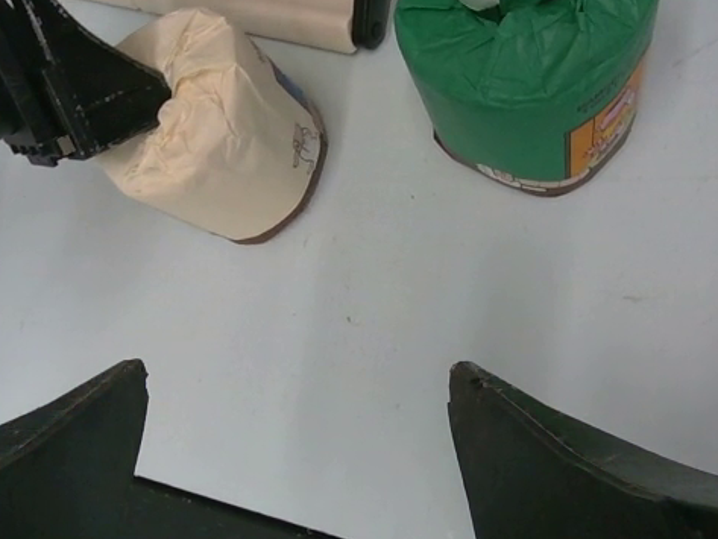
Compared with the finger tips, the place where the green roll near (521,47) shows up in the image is higher.
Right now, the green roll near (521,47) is 7.2 in from the gripper tips.
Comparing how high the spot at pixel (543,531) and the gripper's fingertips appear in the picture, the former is lower.
